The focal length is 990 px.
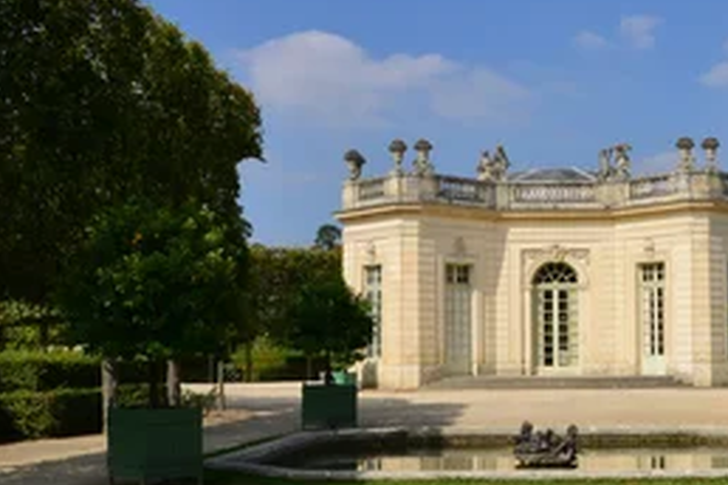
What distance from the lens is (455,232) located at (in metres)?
28.9

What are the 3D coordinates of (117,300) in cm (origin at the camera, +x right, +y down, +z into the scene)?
(-259, 64, 1132)

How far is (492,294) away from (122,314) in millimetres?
18999

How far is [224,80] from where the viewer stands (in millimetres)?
21076

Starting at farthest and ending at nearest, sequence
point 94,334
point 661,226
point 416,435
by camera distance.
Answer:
1. point 661,226
2. point 416,435
3. point 94,334

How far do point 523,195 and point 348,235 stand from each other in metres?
5.39

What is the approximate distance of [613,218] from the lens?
28.8 meters

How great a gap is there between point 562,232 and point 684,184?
3909 millimetres

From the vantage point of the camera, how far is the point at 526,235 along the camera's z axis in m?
29.4

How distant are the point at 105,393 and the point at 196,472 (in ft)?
22.5

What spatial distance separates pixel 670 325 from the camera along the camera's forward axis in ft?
89.8

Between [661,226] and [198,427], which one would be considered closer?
[198,427]

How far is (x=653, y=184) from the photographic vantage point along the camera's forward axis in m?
28.4

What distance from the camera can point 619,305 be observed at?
93.6 feet

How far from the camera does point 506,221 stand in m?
29.4

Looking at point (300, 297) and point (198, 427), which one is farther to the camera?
point (300, 297)

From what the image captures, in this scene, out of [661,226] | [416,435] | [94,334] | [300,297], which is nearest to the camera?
[94,334]

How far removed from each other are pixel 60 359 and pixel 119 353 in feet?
26.4

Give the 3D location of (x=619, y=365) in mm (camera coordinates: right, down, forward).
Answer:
(7469, 3592, 28185)

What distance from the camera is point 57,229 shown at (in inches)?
519

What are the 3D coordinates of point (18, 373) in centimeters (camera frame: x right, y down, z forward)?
(-584, 231, 1842)

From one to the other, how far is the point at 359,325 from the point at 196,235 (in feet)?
21.6
